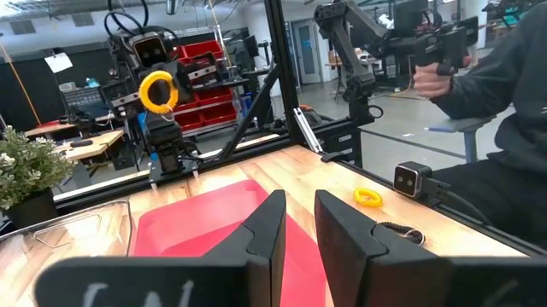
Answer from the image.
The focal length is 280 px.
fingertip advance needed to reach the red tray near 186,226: 11 in
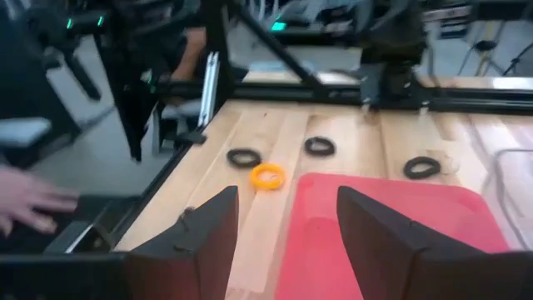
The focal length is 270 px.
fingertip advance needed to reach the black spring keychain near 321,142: 14 in
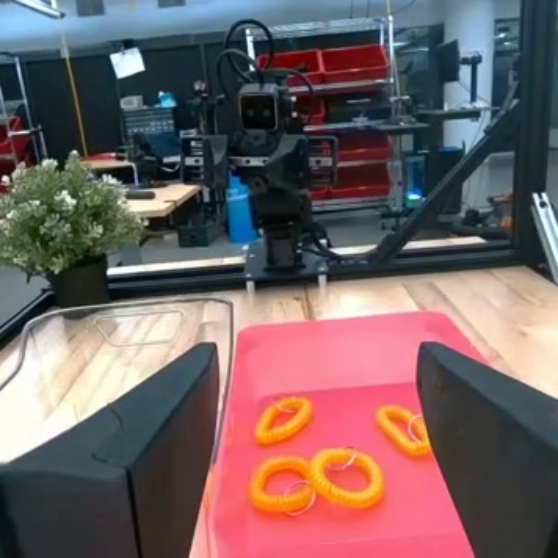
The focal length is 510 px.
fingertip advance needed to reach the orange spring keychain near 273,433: 10 in
